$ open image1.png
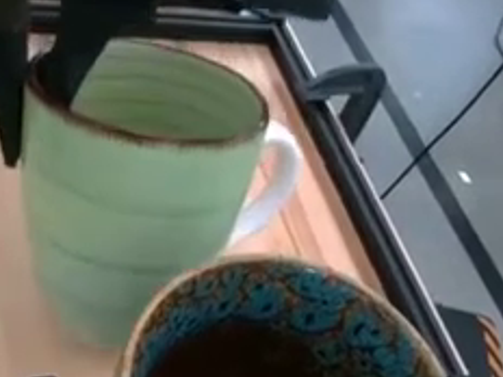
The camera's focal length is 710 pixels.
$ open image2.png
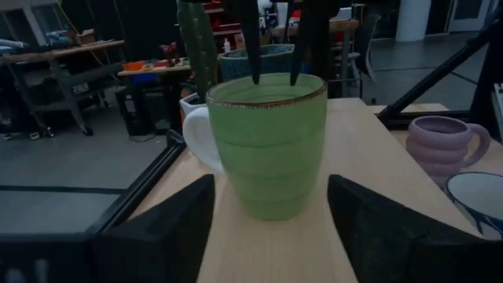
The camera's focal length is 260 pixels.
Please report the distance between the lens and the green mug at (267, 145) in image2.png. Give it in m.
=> 0.165
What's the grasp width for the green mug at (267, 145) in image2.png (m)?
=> 0.080
